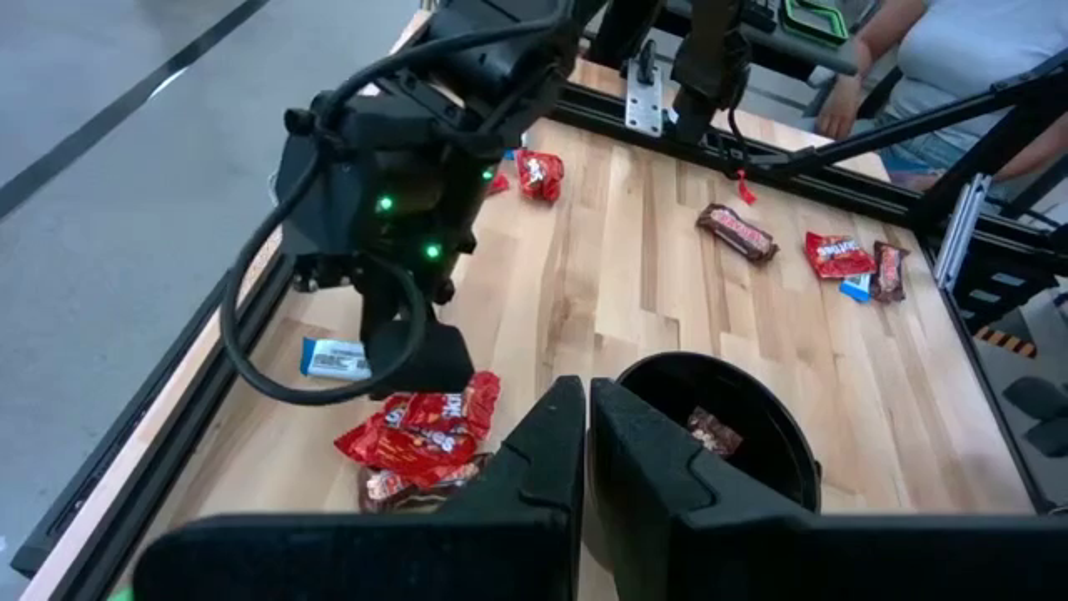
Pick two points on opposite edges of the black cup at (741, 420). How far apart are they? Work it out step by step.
Actual size ≈ 12.8 cm
Opposite edges: (652, 356), (819, 476)
Size in the image = √((819 − 652)² + (476 − 356)²) = 206 px
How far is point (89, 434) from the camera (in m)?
1.11
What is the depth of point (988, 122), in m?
0.67
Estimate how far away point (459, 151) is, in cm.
29.3
